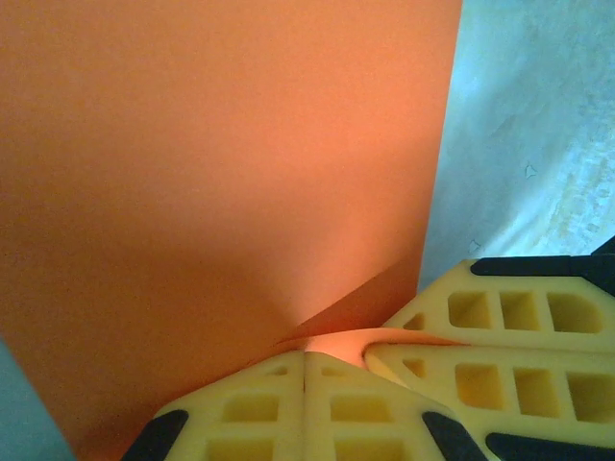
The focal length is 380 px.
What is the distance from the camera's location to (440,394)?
91 millimetres

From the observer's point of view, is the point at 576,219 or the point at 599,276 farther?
the point at 576,219

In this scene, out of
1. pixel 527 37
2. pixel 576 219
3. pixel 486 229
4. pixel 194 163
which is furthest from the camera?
pixel 576 219

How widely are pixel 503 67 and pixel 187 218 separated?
0.381 ft

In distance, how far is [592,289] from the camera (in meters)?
0.094

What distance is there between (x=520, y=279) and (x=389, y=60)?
67 mm

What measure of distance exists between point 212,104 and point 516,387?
0.094 m

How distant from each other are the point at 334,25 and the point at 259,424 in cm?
7.0

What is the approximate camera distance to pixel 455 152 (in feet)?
0.384

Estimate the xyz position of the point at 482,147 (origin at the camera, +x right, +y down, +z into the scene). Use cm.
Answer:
(6.3, -3.0, 13.0)

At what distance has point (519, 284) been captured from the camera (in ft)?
0.330

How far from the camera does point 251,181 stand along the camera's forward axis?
67mm

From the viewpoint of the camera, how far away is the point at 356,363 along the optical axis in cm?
10.7

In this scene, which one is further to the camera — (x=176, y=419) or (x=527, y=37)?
(x=527, y=37)

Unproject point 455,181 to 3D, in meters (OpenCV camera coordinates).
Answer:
(0.051, -0.017, 0.124)

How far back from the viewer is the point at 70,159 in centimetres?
4.7

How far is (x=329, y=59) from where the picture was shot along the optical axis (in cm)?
7.0
